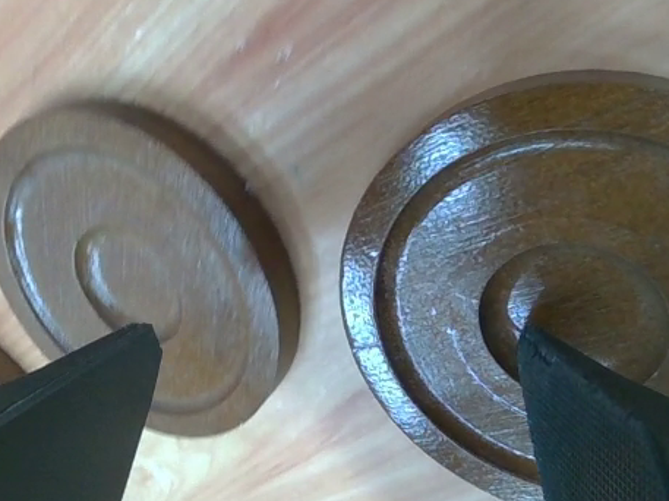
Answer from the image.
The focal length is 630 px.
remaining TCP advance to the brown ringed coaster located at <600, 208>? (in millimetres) 8 millimetres
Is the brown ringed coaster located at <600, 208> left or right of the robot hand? Right
